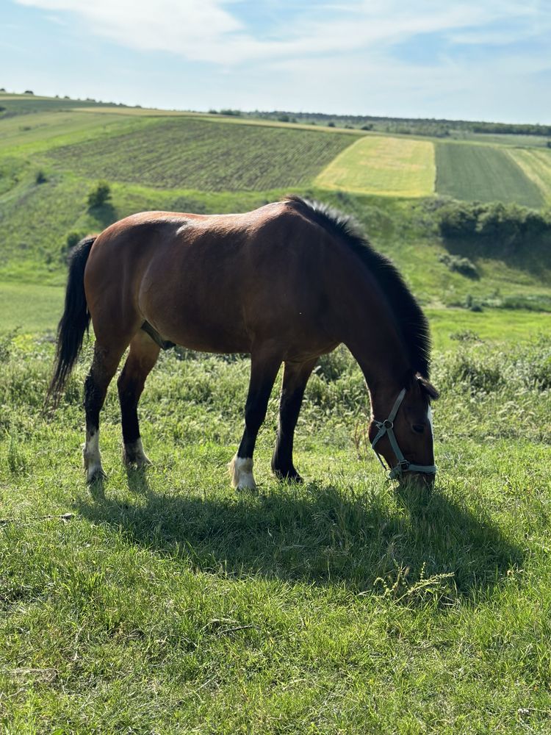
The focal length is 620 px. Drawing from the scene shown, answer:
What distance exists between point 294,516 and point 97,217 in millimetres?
46623

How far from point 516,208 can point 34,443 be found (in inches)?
1934

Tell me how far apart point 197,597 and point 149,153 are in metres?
66.8

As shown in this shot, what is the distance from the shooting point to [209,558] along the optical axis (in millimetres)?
4074

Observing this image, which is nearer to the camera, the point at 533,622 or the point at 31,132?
the point at 533,622

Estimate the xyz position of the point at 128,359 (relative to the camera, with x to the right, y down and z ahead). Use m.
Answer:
(-1.59, -0.08, 6.64)

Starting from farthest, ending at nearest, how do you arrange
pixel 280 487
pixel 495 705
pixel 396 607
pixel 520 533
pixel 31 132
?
1. pixel 31 132
2. pixel 280 487
3. pixel 520 533
4. pixel 396 607
5. pixel 495 705

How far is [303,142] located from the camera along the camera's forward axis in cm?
7412

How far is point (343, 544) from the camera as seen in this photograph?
422 cm

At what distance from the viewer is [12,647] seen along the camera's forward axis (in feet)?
10.5

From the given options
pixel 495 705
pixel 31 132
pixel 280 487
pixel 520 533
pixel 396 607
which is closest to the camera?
pixel 495 705

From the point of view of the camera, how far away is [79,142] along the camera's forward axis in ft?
222

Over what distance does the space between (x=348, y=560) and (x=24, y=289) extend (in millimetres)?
36073

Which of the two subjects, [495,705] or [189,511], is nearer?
[495,705]

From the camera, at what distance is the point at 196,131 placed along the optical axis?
2992 inches

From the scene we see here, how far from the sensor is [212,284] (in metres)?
5.56

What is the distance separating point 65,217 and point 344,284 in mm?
47691

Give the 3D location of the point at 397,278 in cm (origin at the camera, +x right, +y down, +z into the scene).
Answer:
(103, -75, 521)

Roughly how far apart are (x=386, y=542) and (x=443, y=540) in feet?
1.26

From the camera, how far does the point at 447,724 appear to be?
109 inches

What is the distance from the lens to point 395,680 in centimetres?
300

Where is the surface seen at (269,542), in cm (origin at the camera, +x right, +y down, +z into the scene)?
(-4, 122, 430)

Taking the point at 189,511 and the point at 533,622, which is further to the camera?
the point at 189,511
